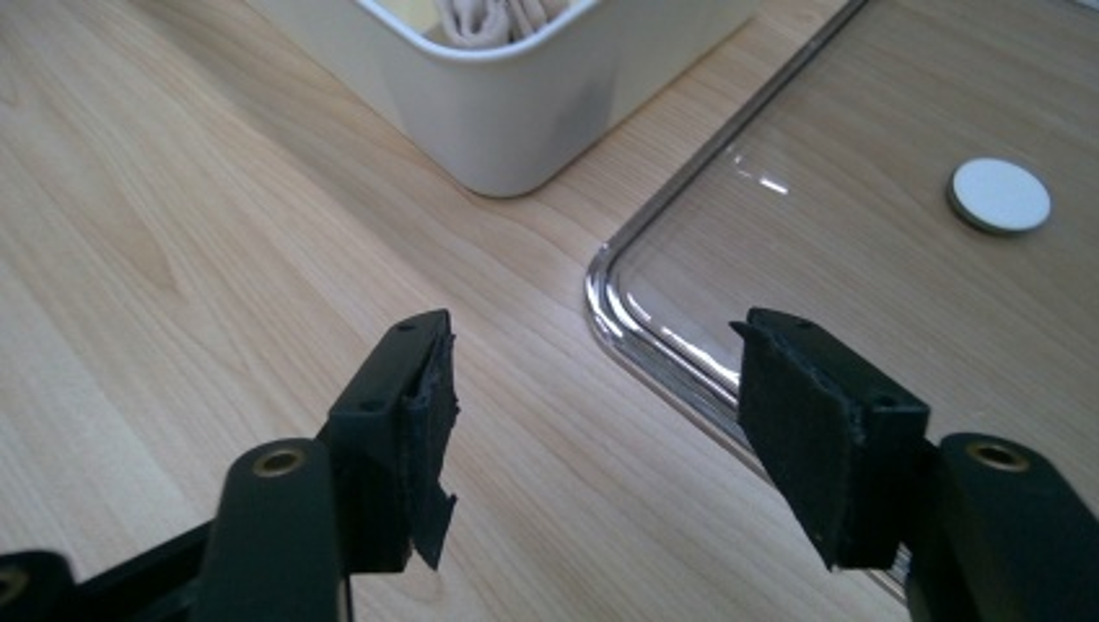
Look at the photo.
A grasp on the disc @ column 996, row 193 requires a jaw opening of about 38 mm.
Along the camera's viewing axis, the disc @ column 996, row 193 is 221 mm out.
